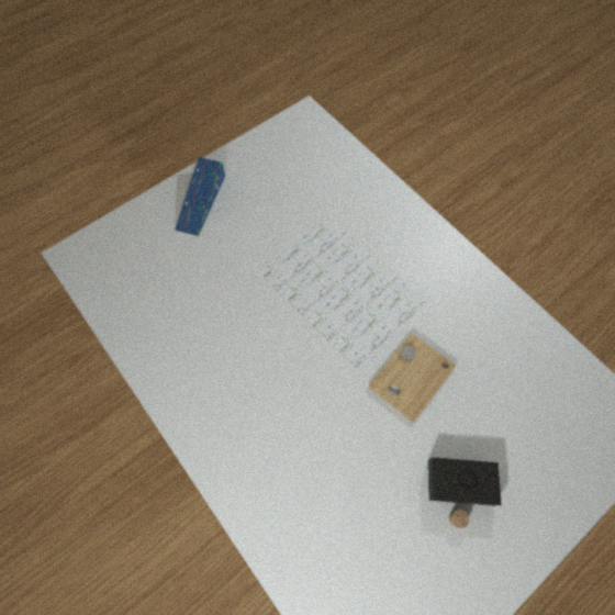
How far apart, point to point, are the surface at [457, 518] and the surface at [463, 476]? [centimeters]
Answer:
7 cm
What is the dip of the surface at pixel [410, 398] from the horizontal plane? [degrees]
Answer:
0 degrees
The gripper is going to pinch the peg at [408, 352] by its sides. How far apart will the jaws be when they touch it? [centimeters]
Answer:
3 cm
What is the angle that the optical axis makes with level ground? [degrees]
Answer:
66 degrees
